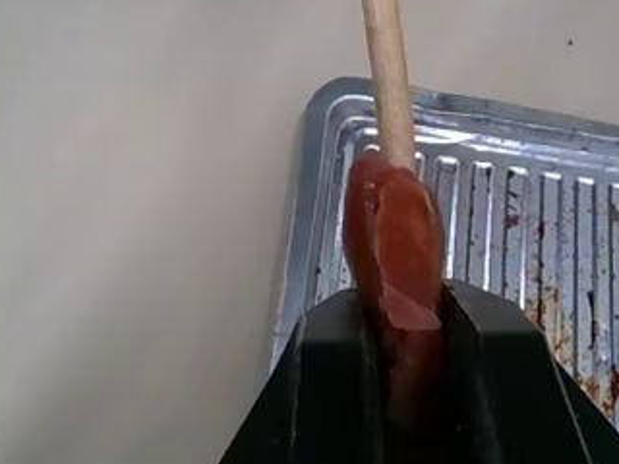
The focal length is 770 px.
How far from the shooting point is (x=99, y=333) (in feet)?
0.80

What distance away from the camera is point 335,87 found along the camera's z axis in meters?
0.27

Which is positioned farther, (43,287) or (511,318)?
(43,287)

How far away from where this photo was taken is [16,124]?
273 mm

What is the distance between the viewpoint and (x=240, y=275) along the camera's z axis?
0.839 feet

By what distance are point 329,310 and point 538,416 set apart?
0.097ft

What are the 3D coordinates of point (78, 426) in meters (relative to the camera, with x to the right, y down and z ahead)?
(-0.068, 0.057, 0.229)

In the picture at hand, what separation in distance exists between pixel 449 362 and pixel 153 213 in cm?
19.8

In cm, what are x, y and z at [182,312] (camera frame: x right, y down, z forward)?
(-4.0, 2.6, 24.8)

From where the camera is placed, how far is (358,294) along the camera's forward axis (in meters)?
0.09

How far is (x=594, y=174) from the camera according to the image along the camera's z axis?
27.2cm

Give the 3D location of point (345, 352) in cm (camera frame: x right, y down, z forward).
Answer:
(0.4, 1.2, 7.3)

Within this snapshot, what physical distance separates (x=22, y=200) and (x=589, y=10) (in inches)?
9.09

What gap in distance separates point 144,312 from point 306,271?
5.4 cm

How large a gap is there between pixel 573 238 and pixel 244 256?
0.11 metres

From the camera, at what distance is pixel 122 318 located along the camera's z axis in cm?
24.6

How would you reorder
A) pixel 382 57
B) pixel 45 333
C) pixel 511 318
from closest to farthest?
pixel 511 318
pixel 382 57
pixel 45 333

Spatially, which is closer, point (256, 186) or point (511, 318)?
point (511, 318)

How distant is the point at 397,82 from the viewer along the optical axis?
0.10 m

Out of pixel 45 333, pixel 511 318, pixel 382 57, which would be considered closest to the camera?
pixel 511 318

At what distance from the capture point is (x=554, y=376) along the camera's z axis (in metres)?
0.07

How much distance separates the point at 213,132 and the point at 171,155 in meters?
0.02

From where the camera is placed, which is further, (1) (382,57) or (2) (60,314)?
(2) (60,314)
